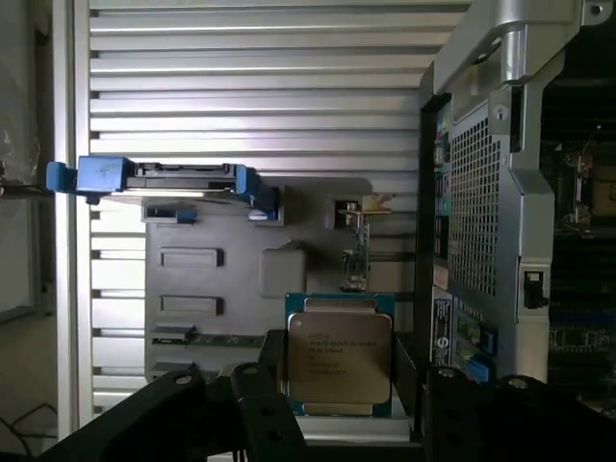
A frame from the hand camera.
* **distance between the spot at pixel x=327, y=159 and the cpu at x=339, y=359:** 25.5 centimetres
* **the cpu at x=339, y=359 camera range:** 14.3 centimetres
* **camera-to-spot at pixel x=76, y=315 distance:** 39.1 centimetres
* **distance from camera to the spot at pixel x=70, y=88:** 38.0 centimetres
